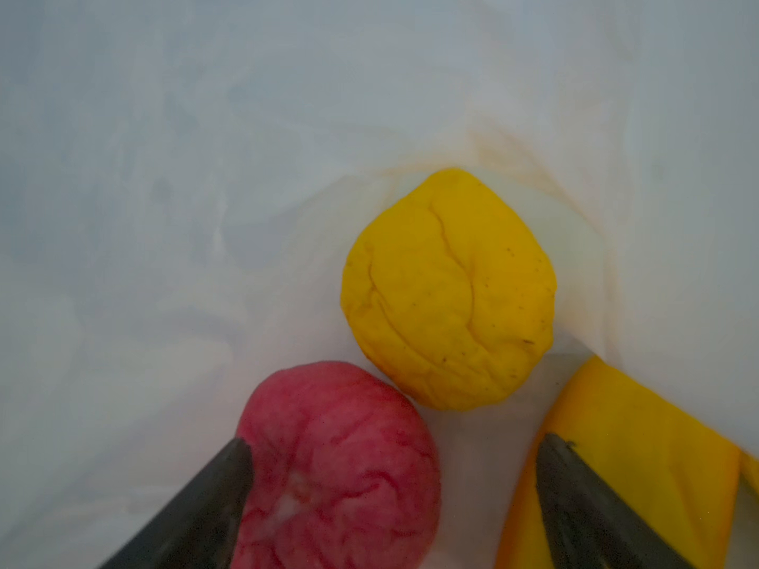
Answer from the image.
A grasp on the round yellow fruit @ (450, 286) requires a jaw opening of about 6.5 centimetres.
The distance between the lens and the pink-red fruit @ (339, 468) is 9.4 centimetres.
Measured from the camera, the bag is 24.0 centimetres away.
